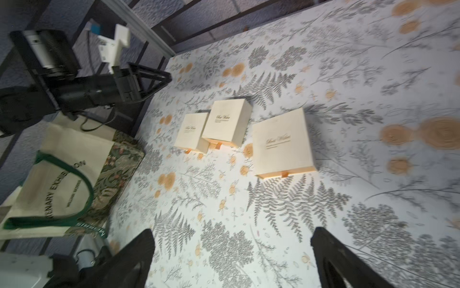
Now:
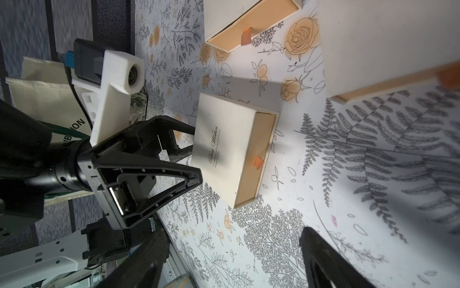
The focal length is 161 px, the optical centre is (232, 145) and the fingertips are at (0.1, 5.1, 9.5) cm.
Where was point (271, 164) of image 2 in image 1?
[232, 206]
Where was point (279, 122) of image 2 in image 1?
[238, 184]
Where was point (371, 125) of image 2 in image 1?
[271, 188]
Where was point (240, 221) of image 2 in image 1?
[208, 246]
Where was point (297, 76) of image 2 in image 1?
[247, 165]
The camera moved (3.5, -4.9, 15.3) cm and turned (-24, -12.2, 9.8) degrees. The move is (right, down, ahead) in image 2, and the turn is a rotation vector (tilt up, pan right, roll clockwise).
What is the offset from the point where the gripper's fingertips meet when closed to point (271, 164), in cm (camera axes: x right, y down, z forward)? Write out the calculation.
Same point in image 1: (232, 206)
Lens distortion: small, but non-square pixels can throw off triangulation
Depth by eye ≈ 16.3 cm
Right of the camera = (x − centre x) × depth / focal length = (271 − 232) × 16.3 / 161 = 3.9 cm
Down from the camera = (y − centre y) × depth / focal length = (164 − 145) × 16.3 / 161 = 1.9 cm
From the fingertips = (right, down, depth) − fingertips = (3.9, 1.9, 16.3) − (0.1, 5.1, 9.5) = (3.8, -3.2, 6.8) cm
Between the fingers? no
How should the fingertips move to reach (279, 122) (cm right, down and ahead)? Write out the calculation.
Same point in image 1: (238, 184)
Lens distortion: small, but non-square pixels can throw off triangulation
Depth by eye ≈ 15.3 cm
Right of the camera ≈ 4.5 cm
Down from the camera ≈ -2.0 cm
From the fingertips = (right, down, depth) − fingertips = (4.5, -2.0, 15.3) − (0.1, 5.1, 9.5) = (4.4, -7.1, 5.8) cm
Between the fingers? no
